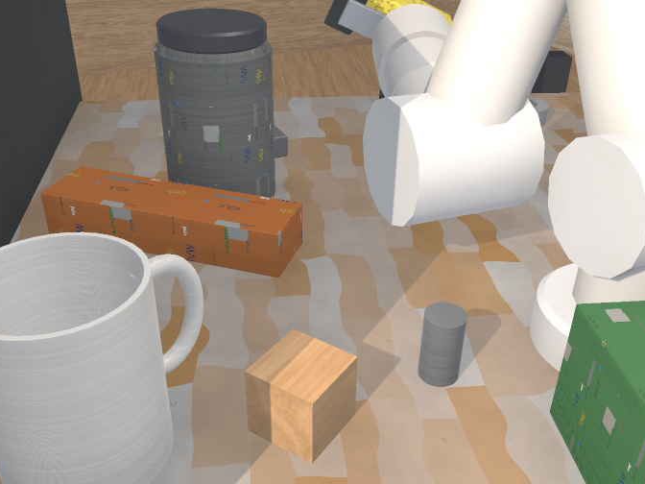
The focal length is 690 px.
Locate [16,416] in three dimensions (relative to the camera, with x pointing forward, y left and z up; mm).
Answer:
(296, 127, -73)

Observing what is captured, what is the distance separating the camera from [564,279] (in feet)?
1.444

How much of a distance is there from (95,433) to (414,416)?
0.554ft

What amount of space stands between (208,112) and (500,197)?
23.1cm

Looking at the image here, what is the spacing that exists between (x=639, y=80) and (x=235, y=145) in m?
0.298

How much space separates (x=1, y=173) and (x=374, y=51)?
299mm

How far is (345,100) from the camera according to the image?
82.9cm

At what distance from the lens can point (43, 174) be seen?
0.639 m

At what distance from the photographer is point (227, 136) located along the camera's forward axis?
533 millimetres

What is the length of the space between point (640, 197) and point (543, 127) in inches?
17.93

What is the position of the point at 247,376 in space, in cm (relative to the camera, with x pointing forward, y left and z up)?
(35.4, 3.8, -6.9)

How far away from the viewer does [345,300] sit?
47.9 cm

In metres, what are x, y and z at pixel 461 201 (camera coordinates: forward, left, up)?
(0.404, -0.082, 0.024)

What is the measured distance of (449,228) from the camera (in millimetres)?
567

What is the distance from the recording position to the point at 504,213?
0.590m

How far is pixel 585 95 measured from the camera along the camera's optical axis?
379 millimetres

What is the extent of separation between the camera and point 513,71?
1.269 feet
